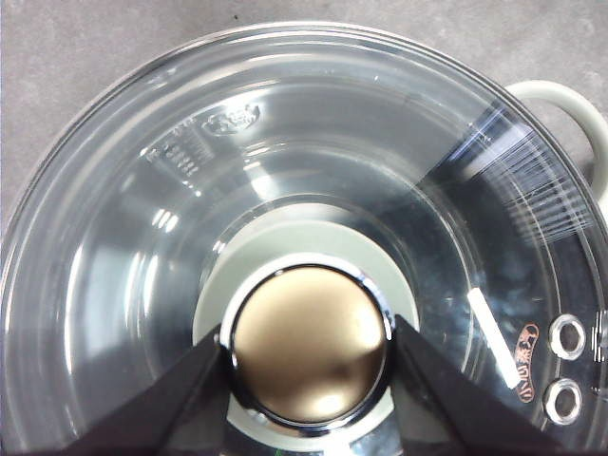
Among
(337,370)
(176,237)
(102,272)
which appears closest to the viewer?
(337,370)

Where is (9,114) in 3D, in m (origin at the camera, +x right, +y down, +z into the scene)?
(-0.228, -0.084, 0.320)

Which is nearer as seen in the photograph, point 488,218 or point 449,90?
point 449,90

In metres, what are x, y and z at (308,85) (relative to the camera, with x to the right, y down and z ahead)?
(-0.003, -0.063, 0.190)

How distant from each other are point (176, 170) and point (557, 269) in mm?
177

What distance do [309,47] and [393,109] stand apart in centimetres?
4.6

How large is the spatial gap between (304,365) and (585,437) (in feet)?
0.43

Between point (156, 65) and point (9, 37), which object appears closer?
point (156, 65)

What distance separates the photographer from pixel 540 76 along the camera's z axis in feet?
1.07

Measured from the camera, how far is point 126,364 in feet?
0.70

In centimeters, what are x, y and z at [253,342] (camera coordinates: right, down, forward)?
(-1.6, 2.9, 10.9)

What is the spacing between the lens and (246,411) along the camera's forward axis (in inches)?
4.30

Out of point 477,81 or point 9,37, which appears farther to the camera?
point 9,37

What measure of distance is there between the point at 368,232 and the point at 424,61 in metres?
0.12

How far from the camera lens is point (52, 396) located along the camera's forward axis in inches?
6.73

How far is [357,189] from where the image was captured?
26.5 centimetres

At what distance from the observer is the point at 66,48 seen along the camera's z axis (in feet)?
1.07

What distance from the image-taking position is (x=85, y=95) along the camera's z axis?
12.68 inches

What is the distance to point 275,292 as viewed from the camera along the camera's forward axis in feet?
0.36

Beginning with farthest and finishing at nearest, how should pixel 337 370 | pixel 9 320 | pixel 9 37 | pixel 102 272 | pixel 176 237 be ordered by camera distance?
pixel 9 37, pixel 176 237, pixel 102 272, pixel 9 320, pixel 337 370

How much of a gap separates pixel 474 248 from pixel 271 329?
0.15 meters

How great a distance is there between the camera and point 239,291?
11.2 cm

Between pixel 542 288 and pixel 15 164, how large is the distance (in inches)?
13.72
